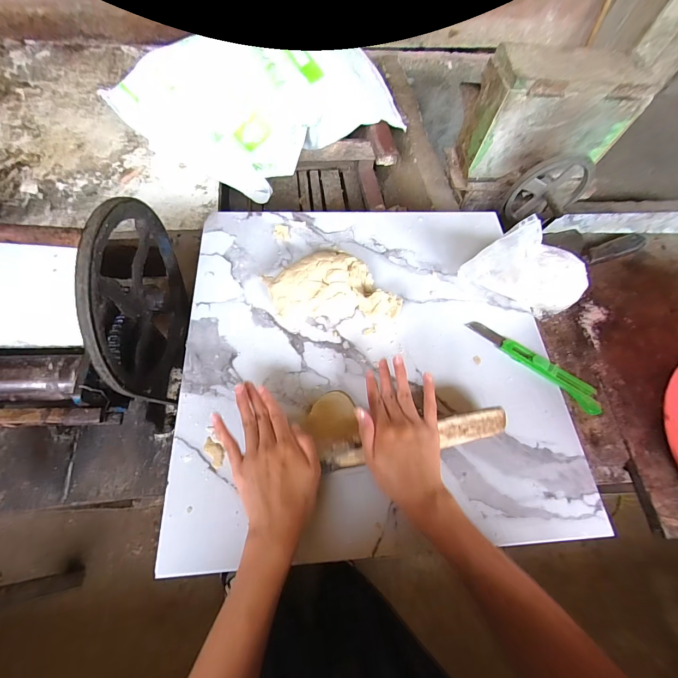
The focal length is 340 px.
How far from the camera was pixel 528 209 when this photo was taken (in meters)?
0.88

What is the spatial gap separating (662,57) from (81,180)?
1.99 meters

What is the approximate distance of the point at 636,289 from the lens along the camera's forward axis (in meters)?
0.55

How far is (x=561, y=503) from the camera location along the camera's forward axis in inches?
15.39

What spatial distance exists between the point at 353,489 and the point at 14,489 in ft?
1.86

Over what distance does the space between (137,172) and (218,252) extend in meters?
0.55

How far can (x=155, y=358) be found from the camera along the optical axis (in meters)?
0.51

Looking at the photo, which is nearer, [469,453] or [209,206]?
[469,453]

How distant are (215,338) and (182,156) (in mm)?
669

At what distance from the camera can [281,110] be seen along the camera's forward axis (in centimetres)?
81.2

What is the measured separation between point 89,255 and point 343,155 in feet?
2.89

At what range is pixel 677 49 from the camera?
1.22 metres

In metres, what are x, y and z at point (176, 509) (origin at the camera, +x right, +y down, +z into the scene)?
(-0.176, 0.184, 0.365)

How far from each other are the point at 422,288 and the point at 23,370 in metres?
0.53

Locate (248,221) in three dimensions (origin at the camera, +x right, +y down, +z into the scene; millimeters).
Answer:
(-146, -190, 548)

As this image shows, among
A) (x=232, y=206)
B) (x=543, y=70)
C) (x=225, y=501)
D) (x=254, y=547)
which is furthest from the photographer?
(x=232, y=206)

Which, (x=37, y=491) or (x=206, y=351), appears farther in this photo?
(x=37, y=491)

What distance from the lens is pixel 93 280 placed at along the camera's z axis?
349 mm

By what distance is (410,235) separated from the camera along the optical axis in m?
0.56

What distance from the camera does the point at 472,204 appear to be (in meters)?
0.91

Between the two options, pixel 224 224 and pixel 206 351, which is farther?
pixel 224 224

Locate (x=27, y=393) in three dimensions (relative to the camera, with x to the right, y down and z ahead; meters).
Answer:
(-0.370, 0.064, 0.402)

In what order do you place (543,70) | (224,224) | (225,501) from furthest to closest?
(543,70) > (224,224) > (225,501)
